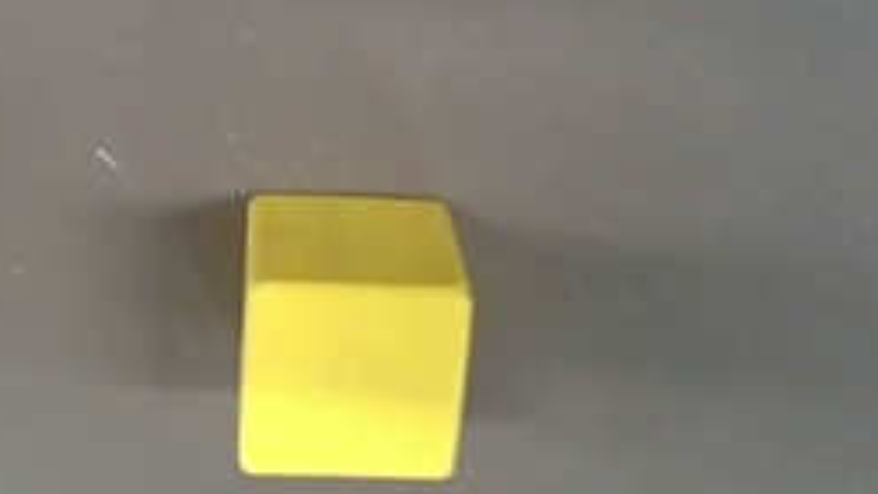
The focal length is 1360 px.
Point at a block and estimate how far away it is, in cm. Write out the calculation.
Position in the image: (355, 387)
Edges: (352, 479), (360, 196)
Span in the image = sqrt((360 - 352)**2 + (479 - 196)**2) = 283 px
Real span ~ 6.7 cm
Depth = focal length * real span / span in the image = 1360 * 6.7 / 283 = 32.2 cm
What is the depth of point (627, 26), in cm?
32.6
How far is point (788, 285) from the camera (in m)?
0.348
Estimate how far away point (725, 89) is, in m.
0.331
